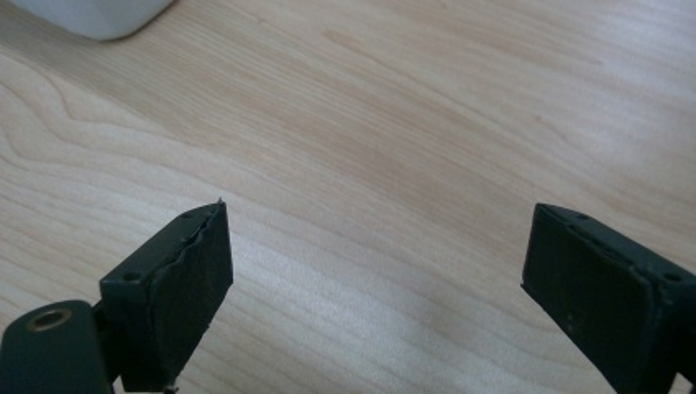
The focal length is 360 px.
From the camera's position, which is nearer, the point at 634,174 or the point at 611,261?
the point at 611,261

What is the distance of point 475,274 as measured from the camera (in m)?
0.141

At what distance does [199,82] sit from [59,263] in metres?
0.096

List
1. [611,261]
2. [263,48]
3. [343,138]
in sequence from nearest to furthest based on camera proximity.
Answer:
[611,261] → [343,138] → [263,48]

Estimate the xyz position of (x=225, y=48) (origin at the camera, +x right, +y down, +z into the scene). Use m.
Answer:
(-0.063, -0.077, 0.184)

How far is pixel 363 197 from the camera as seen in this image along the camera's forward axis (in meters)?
0.152

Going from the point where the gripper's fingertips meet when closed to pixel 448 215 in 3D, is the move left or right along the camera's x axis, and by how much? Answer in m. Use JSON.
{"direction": "right", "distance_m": 0.034}

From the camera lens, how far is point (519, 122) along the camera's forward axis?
0.581ft

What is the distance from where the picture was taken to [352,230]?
145mm

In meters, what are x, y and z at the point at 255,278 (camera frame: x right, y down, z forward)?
(-0.034, 0.031, 0.133)

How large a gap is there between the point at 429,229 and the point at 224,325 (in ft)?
0.285

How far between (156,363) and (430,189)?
121mm

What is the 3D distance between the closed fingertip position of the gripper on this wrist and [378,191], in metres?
0.042

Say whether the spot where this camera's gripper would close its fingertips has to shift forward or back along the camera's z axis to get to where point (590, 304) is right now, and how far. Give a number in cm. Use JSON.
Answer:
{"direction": "back", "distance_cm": 4.0}

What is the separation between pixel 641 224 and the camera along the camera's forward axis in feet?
0.517

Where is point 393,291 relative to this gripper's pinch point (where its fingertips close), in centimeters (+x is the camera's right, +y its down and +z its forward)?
(0.9, 2.9, 2.3)

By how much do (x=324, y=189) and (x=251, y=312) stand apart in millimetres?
56

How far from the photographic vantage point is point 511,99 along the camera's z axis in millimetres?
184

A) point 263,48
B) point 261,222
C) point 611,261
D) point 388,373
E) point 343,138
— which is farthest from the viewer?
point 263,48

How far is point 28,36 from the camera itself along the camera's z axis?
0.583 ft

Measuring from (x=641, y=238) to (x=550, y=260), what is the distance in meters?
0.108

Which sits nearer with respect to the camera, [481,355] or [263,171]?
[481,355]

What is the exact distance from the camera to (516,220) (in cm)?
15.3

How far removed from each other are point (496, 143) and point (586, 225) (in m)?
0.101

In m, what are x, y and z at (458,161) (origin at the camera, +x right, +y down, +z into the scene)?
(0.051, -0.016, 0.164)

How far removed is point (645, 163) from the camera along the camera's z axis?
0.566 feet

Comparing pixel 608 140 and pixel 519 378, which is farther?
pixel 608 140
